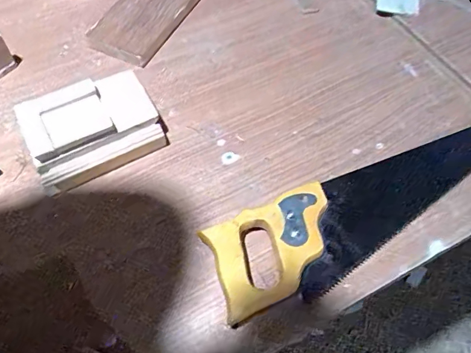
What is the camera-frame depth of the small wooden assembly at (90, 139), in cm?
49.9
